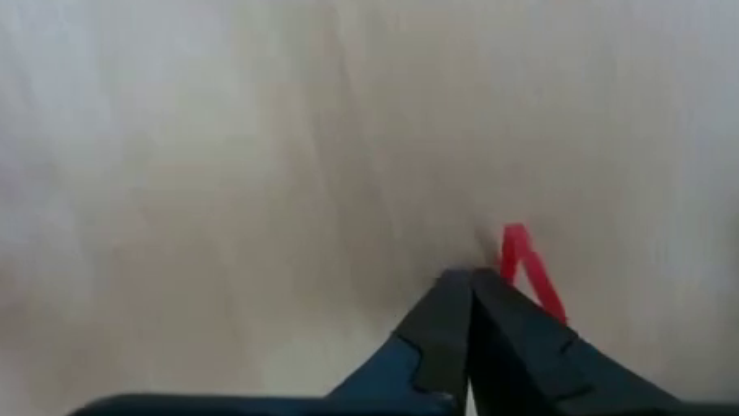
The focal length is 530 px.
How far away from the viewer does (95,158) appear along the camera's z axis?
0.093 meters

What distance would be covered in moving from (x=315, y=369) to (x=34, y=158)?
0.208 ft

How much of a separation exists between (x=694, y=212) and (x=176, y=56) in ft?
0.332

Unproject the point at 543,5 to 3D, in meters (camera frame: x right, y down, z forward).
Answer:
(0.030, -0.035, 0.089)

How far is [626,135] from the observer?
3.78 inches

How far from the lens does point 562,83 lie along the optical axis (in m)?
0.093

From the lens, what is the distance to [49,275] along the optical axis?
99 mm

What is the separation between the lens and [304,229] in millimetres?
98

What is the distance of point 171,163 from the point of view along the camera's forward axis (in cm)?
9.4

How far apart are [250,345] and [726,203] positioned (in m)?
0.099

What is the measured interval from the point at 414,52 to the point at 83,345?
0.083m

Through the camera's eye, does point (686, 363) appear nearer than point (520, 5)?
No

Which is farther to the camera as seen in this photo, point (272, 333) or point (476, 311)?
point (272, 333)

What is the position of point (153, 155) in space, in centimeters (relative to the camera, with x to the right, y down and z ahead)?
(-3.7, -0.9, 9.3)

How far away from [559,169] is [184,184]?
2.71 inches

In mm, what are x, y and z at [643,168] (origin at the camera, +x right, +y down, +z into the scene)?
(53, -8, 98)

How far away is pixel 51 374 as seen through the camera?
0.105 m

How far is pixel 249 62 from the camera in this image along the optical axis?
9.0 centimetres

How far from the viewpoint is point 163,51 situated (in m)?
0.089

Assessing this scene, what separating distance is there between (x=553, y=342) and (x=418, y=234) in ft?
0.118
